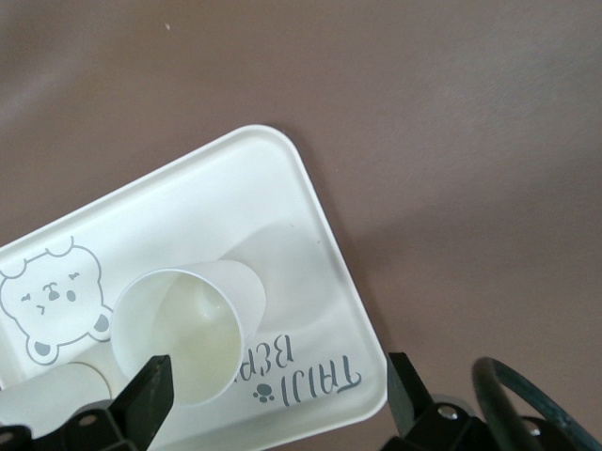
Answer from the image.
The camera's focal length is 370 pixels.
Question: In an image editor, if I drag the gripper horizontally until it overlaps the cup seen at (x=183, y=333), which direction, left or right, do I drag?
1) right
2) left
Answer: 2) left

Question: Seen from the camera, to align the gripper with the cup seen at (x=183, y=333), should I move the gripper left or right?
1) left
2) right
Answer: 1) left

